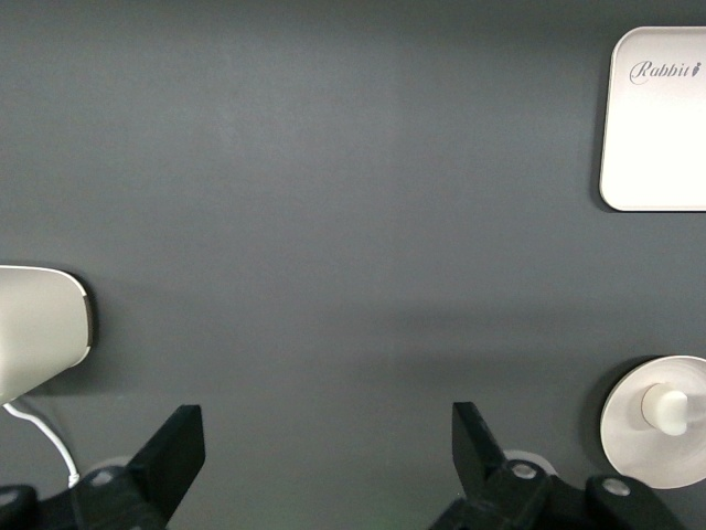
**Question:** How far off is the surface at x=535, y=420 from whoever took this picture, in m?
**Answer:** Around 0.613 m.

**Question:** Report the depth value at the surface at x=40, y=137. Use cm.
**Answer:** Somewhere near 54.3 cm.

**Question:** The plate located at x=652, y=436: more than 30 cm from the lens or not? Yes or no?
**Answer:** yes

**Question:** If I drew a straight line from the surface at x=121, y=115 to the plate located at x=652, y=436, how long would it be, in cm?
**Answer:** I'd say 85.4 cm.

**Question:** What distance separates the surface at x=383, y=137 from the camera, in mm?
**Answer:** Estimated at 546 mm.

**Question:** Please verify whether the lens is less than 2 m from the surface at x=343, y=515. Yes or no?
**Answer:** yes

